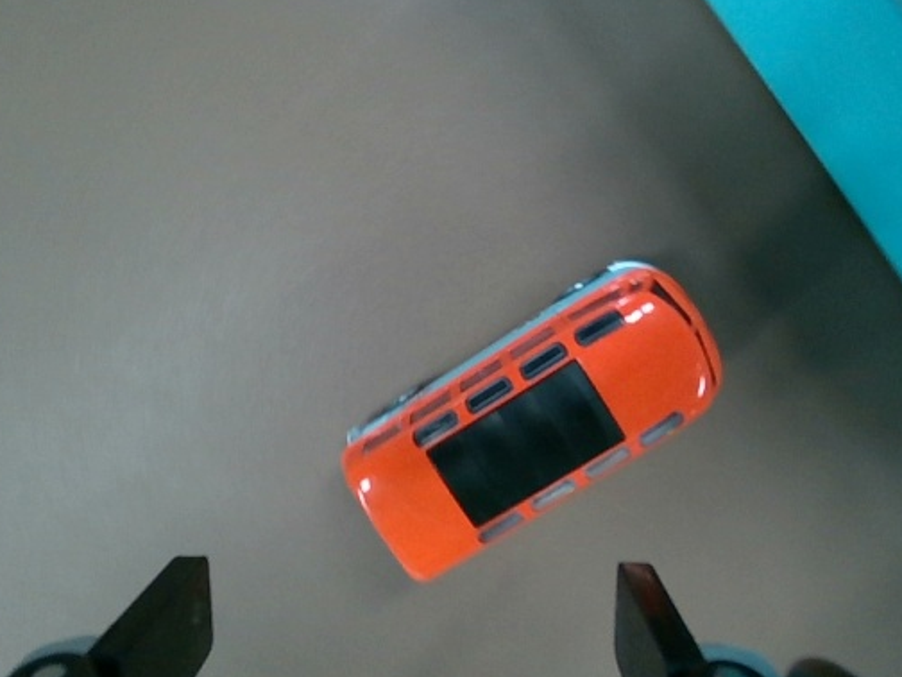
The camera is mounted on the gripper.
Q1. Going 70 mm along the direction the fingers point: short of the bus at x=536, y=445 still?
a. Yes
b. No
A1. b

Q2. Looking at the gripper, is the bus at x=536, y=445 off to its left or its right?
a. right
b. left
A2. a

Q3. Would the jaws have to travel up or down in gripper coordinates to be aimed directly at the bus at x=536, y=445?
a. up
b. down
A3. a

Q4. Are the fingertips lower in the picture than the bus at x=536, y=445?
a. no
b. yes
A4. b

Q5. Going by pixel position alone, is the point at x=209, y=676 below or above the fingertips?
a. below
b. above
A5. a

